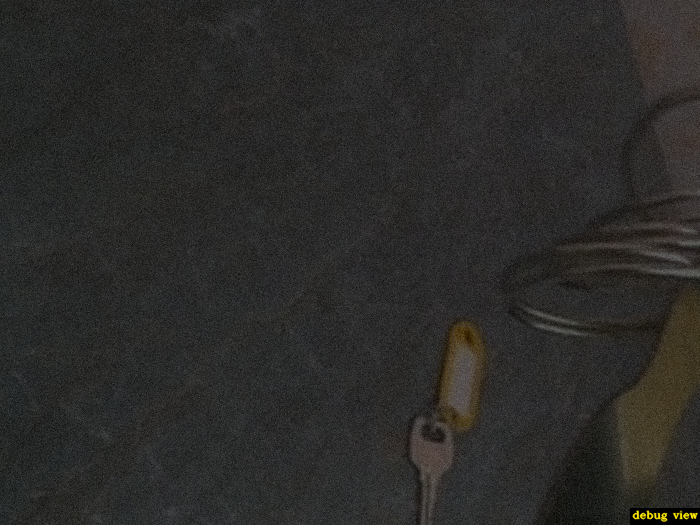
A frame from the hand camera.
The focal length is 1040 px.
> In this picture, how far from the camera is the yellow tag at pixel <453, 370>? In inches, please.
It's about 16.8 in away.
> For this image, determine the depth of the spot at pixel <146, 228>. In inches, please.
Roughly 12.8 in from the viewpoint.
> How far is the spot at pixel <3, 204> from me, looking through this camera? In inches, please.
I'd say 11.4 in.
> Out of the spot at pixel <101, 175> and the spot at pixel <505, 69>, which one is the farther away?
The spot at pixel <505, 69>.
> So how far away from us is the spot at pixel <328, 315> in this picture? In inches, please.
Close to 14.9 in.
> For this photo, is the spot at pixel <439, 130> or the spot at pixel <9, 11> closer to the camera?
The spot at pixel <9, 11>.
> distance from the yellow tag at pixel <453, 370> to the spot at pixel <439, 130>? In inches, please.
I'd say 4.2 in.
